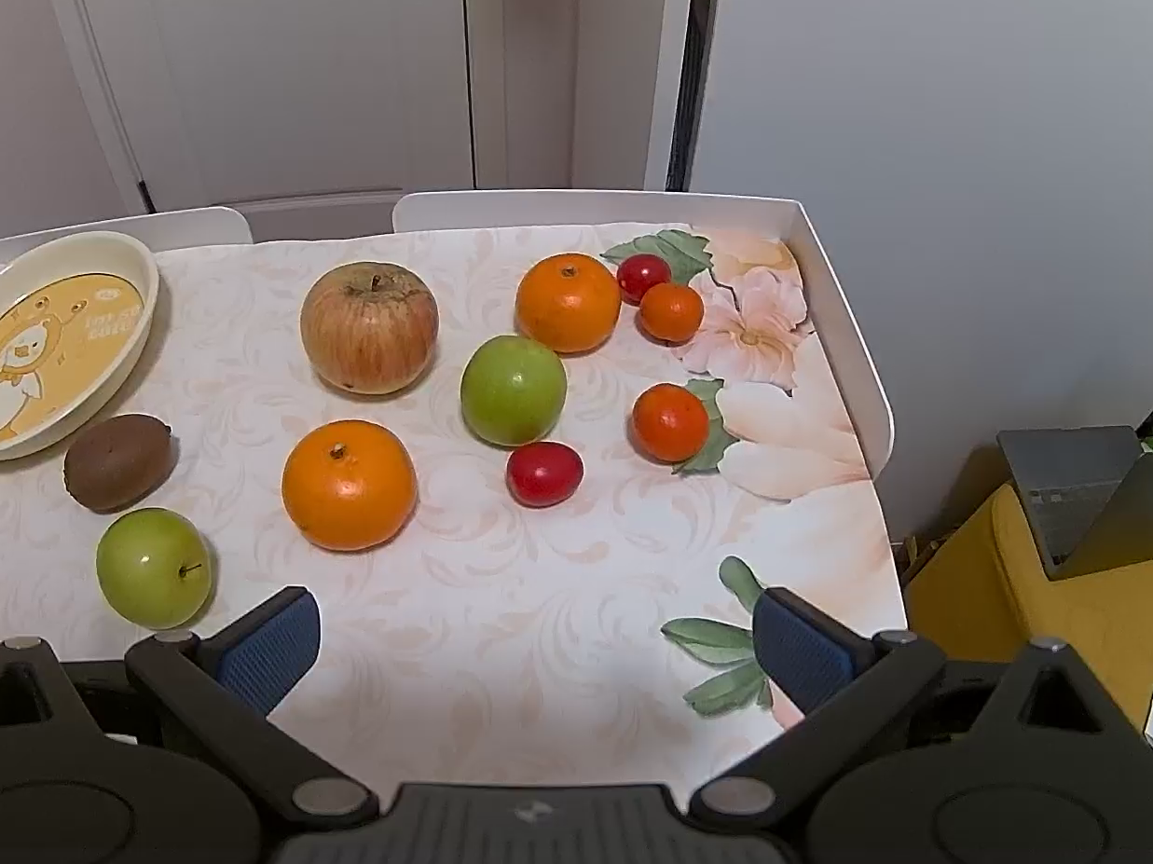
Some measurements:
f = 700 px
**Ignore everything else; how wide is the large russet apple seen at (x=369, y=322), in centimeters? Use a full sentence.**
The estimated width of the large russet apple seen at (x=369, y=322) is 7.2 cm.

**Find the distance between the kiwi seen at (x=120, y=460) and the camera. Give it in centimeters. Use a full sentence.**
From the viewpoint of this photo, the kiwi seen at (x=120, y=460) is 31.8 cm away.

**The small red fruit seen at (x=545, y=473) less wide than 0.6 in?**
no

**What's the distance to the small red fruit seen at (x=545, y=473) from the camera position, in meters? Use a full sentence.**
The estimated depth of the small red fruit seen at (x=545, y=473) from the camera is 0.326 m.

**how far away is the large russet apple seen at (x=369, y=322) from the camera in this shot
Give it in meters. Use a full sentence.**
The camera sees the large russet apple seen at (x=369, y=322) at a depth of 0.334 m.

